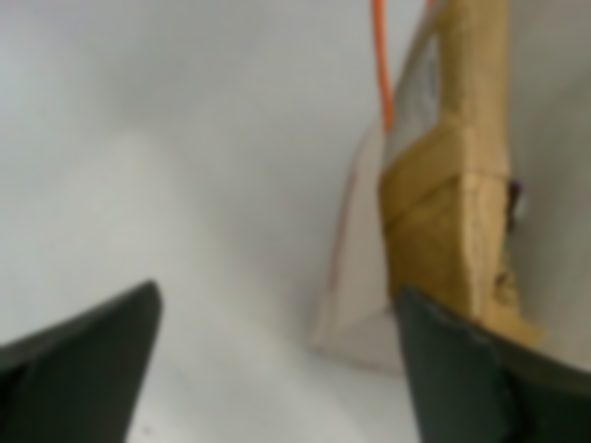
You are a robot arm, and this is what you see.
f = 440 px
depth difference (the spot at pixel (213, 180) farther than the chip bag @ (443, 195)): 227 mm
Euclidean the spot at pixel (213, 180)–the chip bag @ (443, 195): 276 mm
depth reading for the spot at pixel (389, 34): 523 mm
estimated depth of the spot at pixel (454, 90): 223 mm
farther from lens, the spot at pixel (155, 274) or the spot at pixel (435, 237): the spot at pixel (155, 274)
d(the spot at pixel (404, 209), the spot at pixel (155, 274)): 255 mm
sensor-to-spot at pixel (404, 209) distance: 252 mm
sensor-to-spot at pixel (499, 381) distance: 75 mm
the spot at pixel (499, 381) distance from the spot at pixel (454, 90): 181 mm
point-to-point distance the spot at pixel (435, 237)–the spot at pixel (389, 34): 380 mm
